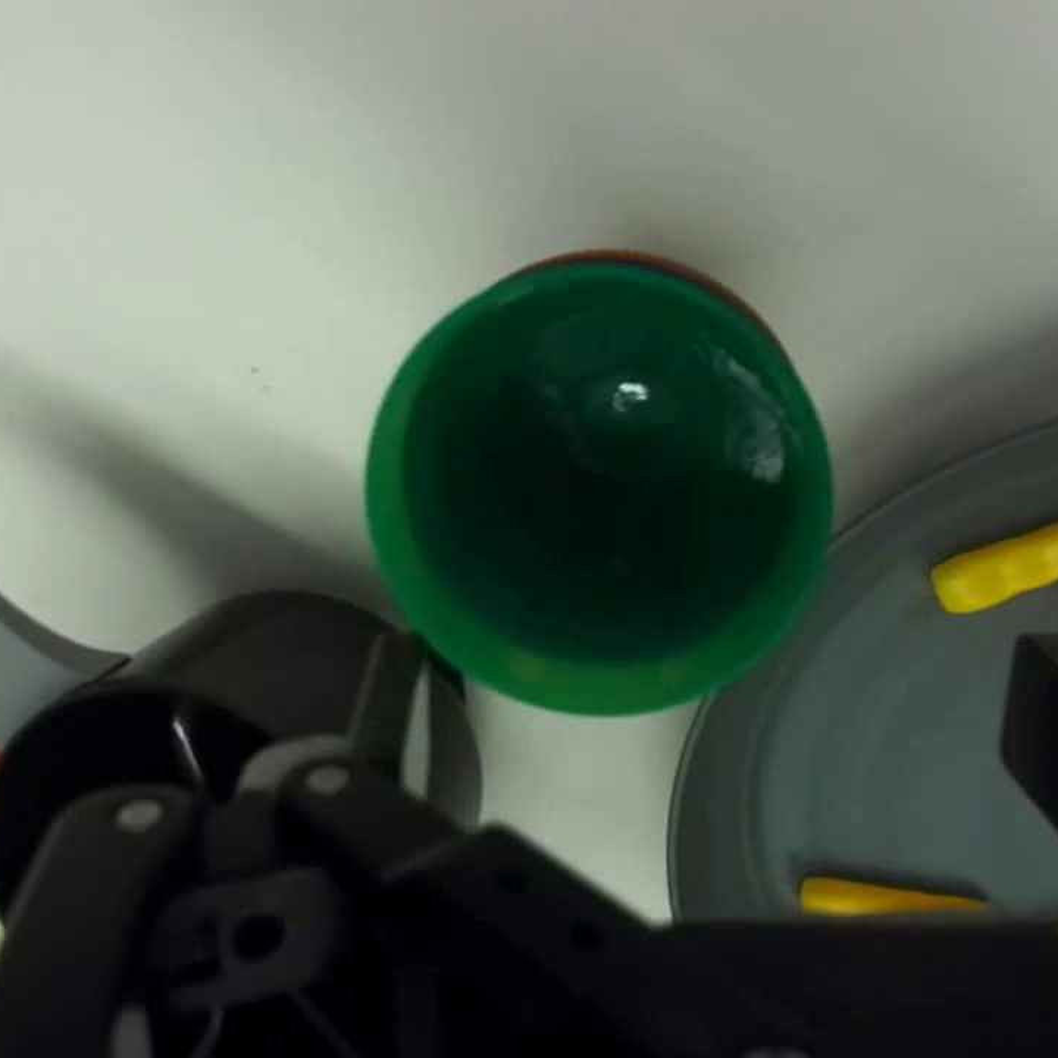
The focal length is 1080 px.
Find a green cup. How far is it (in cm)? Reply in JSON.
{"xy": [598, 465], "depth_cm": 26.3}
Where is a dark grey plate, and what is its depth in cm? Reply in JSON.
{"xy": [841, 781], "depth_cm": 30.8}
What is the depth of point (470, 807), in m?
0.308
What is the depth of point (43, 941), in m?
0.091
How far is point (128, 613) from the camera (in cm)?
34.3
